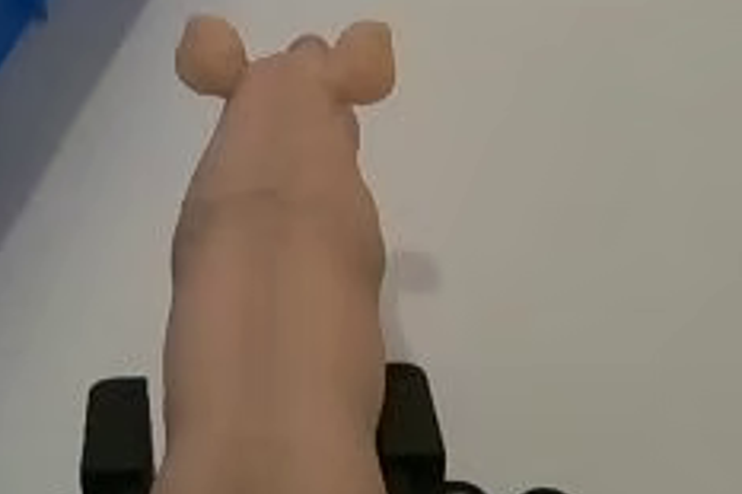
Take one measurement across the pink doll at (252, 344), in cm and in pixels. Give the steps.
Physical span ≈ 2.8 cm
Edges: (166, 343), (382, 346)
Span in the image = √((382 − 166)² + (346 − 343)²) = 216 px
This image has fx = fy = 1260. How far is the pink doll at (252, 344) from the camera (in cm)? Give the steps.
Depth = focal length × physical span ÷ span in the image = 1260 × 2.8 ÷ 216 = 16.3 cm
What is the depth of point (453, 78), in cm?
24.4
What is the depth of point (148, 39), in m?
0.253
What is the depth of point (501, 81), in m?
0.243
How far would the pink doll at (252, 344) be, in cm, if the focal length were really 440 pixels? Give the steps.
Depth = focal length × physical span ÷ span in the image = 440 × 2.8 ÷ 216 = 5.7 cm
